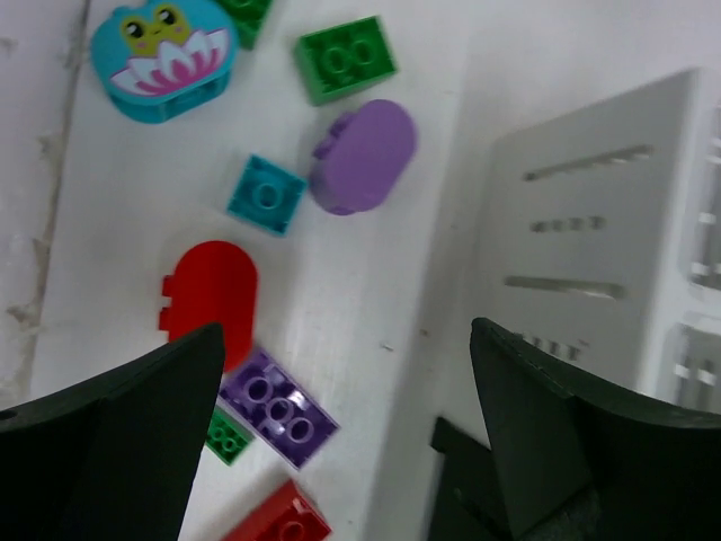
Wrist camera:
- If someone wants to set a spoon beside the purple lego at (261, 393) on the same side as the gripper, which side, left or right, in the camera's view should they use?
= right
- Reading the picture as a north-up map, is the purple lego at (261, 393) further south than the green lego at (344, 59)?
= yes
